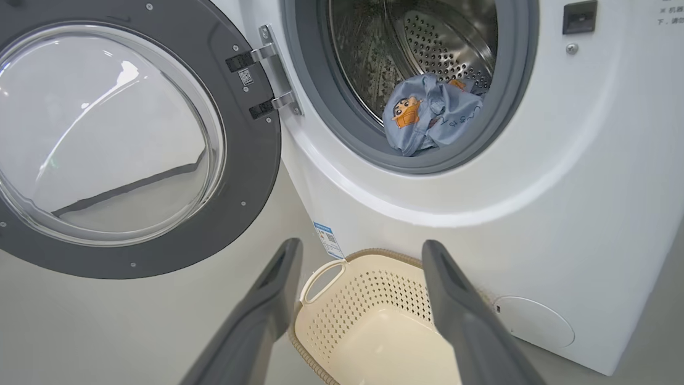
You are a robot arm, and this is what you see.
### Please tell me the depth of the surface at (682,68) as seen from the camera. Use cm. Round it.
17 cm

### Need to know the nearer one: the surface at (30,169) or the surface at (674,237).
the surface at (674,237)

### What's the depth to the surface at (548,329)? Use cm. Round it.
36 cm

